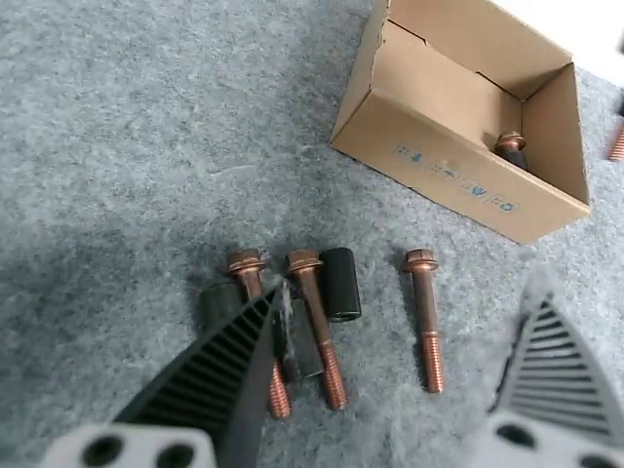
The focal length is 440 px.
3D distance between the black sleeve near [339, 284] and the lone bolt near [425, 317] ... 0.053 m
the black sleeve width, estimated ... 0.018 m
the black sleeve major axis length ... 0.036 m
